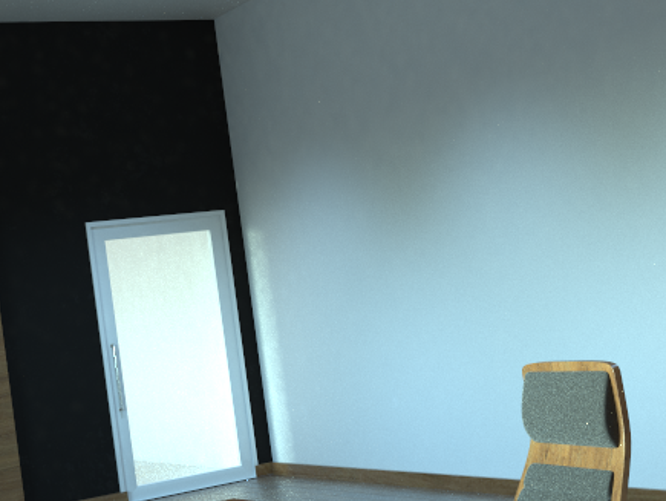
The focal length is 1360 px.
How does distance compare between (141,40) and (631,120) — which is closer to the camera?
(631,120)

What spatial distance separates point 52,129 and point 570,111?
168 inches

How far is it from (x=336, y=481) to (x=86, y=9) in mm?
3959

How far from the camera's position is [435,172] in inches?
345

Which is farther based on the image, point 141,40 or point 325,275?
point 141,40

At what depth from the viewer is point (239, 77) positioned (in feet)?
35.3

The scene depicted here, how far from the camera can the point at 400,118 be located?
902 centimetres

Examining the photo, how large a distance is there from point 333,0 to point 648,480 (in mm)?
4060

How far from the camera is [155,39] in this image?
35.2 ft

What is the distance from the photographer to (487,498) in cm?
836

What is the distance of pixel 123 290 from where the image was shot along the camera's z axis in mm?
10393

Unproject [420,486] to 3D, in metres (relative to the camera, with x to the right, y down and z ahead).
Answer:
(0.59, 1.60, 9.17)

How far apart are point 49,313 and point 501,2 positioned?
163 inches

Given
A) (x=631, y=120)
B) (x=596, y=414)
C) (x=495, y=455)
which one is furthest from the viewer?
(x=495, y=455)

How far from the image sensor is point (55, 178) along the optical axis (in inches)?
400

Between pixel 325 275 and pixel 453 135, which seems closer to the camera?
pixel 453 135

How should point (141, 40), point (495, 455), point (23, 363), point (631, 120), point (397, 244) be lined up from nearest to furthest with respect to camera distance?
point (631, 120)
point (495, 455)
point (397, 244)
point (23, 363)
point (141, 40)

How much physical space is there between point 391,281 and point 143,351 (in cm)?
226

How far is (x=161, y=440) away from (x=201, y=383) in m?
0.56

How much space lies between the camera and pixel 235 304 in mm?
10854

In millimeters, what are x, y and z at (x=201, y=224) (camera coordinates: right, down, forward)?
(-1051, -207, 10783)

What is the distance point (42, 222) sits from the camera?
10070 millimetres

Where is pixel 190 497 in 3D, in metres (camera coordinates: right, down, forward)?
(-1.08, 1.86, 10.16)
